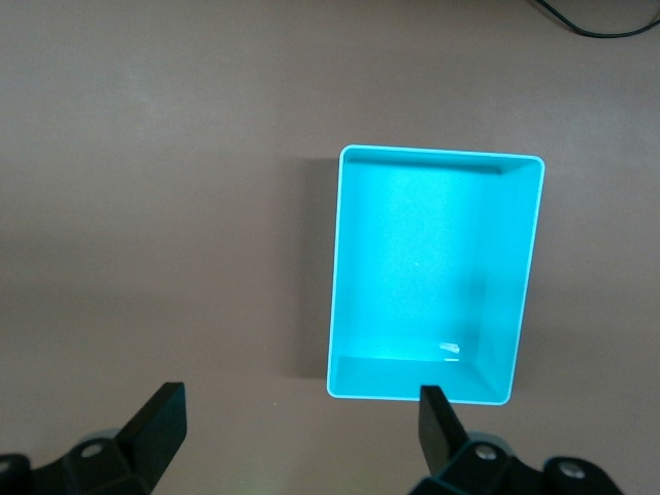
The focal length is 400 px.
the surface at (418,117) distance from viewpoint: 55.3 centimeters
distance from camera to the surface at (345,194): 57.1 centimeters
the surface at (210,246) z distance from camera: 58.6 centimeters
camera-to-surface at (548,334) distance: 60.9 centimeters
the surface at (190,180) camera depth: 56.9 centimeters
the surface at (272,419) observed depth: 63.6 centimeters
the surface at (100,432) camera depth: 64.1 centimeters
